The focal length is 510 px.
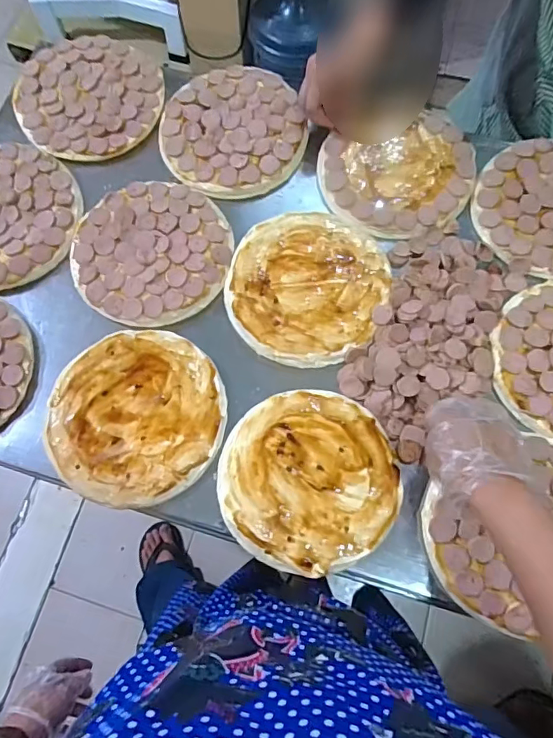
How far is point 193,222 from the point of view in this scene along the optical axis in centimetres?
65.2

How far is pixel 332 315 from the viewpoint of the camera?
0.62 meters

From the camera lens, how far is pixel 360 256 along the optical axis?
0.65 metres

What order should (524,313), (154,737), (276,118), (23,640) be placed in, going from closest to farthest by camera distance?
(154,737)
(524,313)
(276,118)
(23,640)

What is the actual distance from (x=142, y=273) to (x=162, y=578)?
0.89m

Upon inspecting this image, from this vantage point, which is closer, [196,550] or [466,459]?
[466,459]

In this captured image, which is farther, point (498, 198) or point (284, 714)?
point (498, 198)

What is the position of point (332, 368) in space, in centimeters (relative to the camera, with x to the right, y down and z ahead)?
(6.7, 0.0, 61.5)

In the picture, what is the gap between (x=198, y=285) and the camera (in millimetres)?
624

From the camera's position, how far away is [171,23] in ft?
5.47

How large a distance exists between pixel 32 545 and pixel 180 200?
1088 millimetres

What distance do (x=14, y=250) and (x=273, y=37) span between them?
1.21 meters

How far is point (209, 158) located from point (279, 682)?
625 mm

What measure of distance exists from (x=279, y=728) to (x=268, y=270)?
49.8cm

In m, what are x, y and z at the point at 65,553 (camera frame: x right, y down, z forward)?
(-0.551, 0.482, 1.318)

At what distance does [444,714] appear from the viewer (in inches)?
11.50

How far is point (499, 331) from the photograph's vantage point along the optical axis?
2.003 ft

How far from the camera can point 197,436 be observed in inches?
22.61

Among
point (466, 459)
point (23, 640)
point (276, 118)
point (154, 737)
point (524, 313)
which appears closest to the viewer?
point (154, 737)

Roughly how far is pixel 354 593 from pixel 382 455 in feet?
1.19

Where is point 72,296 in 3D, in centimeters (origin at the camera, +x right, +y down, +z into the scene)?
(-25.7, -9.1, 63.3)

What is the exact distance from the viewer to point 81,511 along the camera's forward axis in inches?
52.53

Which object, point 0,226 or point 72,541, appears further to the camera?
point 72,541
